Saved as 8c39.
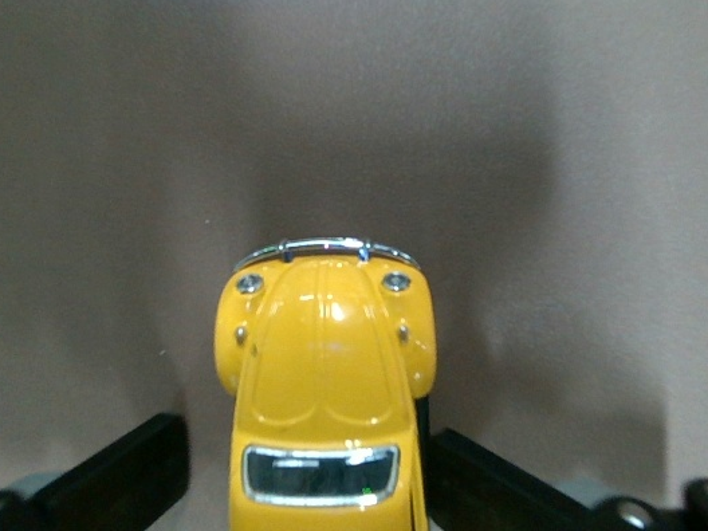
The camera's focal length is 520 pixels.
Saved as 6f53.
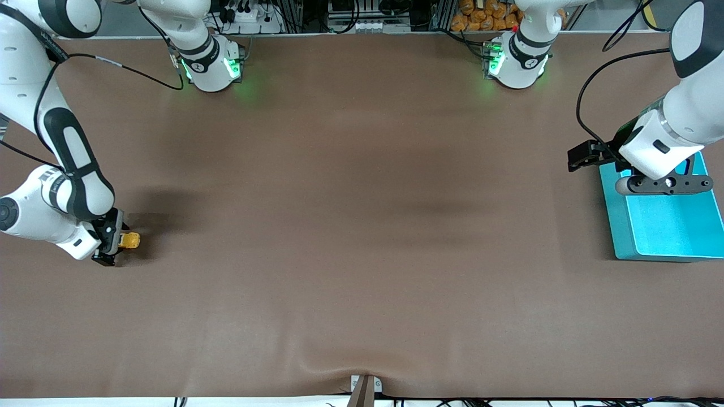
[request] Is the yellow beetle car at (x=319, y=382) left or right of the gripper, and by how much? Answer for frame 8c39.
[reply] right by 0.5 centimeters
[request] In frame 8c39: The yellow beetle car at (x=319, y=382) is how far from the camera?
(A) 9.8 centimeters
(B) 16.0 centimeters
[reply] (A)
